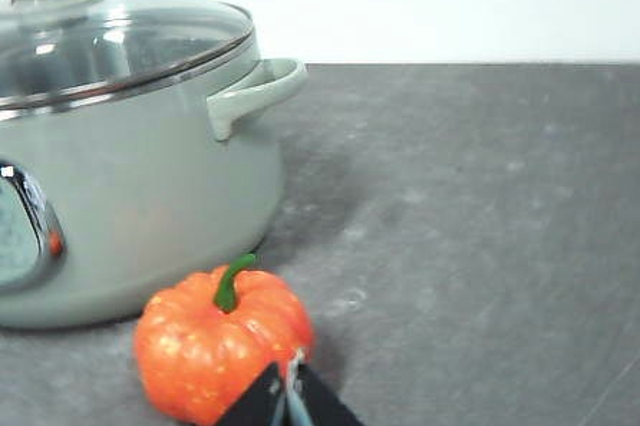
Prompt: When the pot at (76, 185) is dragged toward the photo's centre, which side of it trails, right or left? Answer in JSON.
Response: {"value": "left"}

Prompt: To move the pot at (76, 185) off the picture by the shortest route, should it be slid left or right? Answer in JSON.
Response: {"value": "left"}

